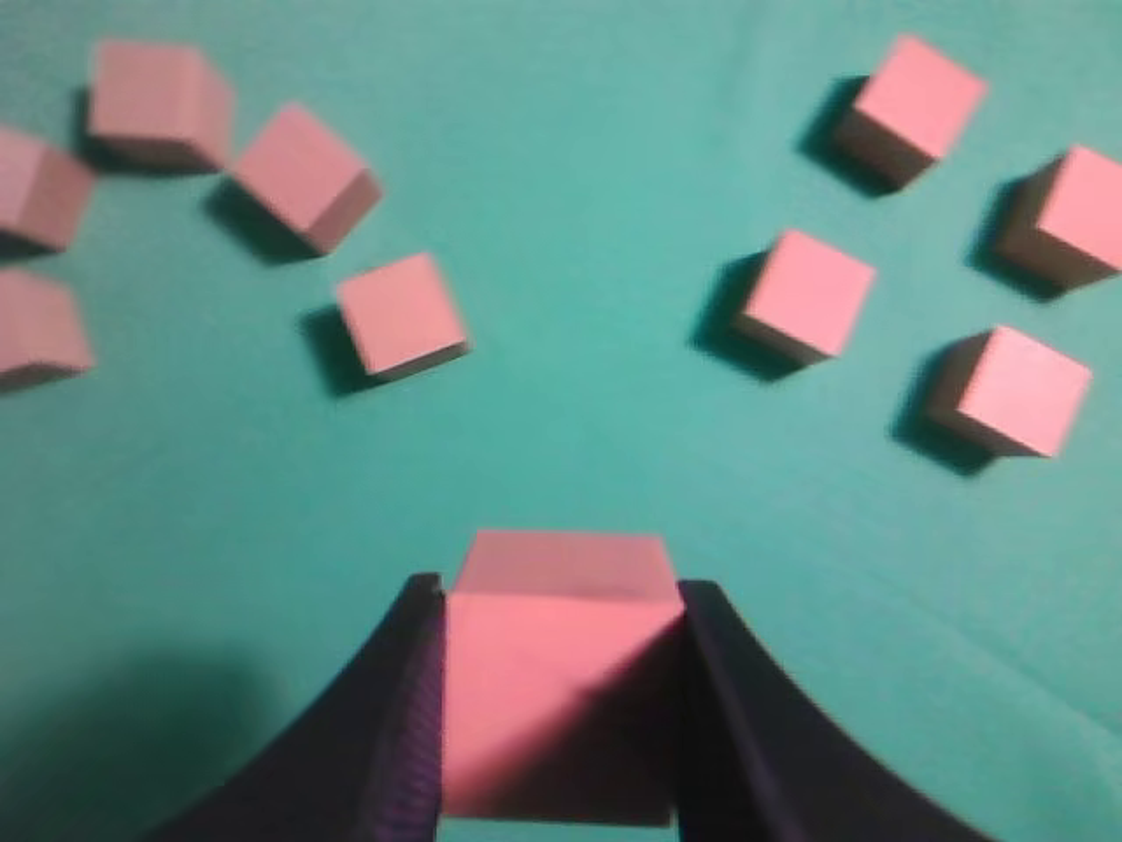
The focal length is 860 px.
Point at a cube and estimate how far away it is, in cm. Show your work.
Location: (1007, 393)
Edges: (984, 446), (1033, 340)
Apparent span = √((1033 - 984)² + (446 - 340)²) = 117 px
Physical span ≈ 3.7 cm
Distance = focal length × physical span / apparent span = 860 × 3.7 / 117 = 27.2 cm
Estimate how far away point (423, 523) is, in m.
0.282
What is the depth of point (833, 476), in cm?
28.5
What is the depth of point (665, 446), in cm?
28.5
